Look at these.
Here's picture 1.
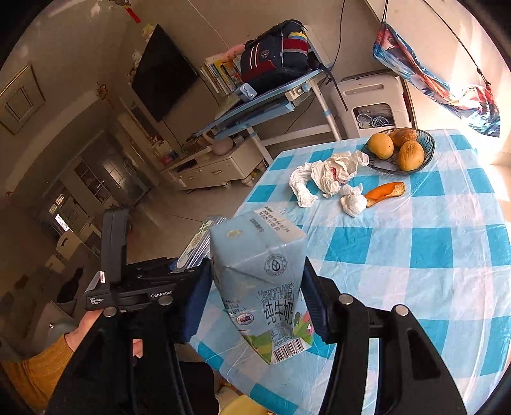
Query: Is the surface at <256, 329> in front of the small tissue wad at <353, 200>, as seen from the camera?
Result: Yep
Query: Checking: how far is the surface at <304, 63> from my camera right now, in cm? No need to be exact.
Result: Approx. 59 centimetres
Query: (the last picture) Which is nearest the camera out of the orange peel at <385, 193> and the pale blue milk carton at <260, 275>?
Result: The pale blue milk carton
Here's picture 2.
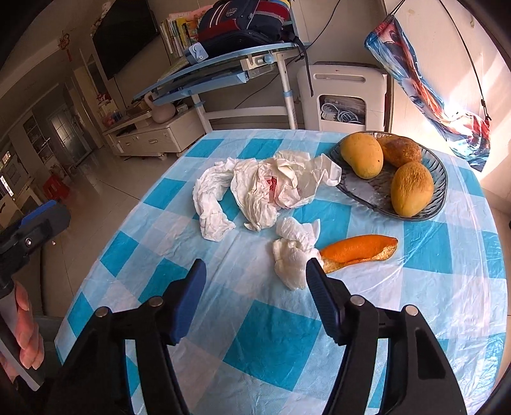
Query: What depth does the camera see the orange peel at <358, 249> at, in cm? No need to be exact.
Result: Approx. 13 centimetres
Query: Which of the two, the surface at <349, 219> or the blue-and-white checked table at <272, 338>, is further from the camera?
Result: The surface at <349, 219>
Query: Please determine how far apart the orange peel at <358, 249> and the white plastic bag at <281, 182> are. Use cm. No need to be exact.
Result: Approx. 9 centimetres
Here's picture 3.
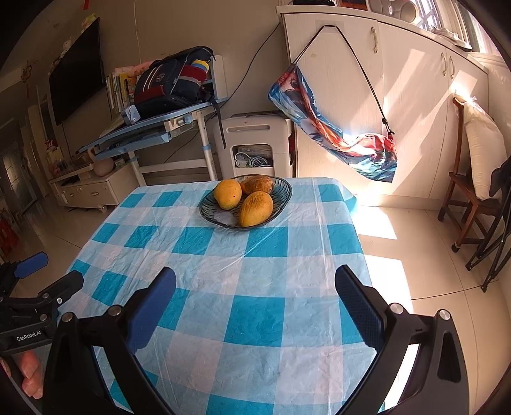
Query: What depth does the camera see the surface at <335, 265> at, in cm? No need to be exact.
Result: Approx. 21 centimetres
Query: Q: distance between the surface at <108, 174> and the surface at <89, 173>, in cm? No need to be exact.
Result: Approx. 28 centimetres
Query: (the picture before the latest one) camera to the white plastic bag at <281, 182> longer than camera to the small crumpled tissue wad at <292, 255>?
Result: Yep
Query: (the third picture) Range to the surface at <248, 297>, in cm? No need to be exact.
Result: Approx. 20 centimetres
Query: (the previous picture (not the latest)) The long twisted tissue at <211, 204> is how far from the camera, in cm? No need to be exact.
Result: Approx. 19 centimetres
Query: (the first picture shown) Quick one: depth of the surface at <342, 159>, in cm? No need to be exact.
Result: Approx. 30 centimetres
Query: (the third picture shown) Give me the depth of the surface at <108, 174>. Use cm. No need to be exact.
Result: Approx. 108 centimetres
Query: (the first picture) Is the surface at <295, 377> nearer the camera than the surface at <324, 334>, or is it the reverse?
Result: The surface at <324, 334>
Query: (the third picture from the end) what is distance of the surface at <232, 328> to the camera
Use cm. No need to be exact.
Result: Approx. 23 centimetres
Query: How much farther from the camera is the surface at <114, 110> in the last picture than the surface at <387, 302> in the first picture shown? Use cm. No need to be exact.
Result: 75 centimetres
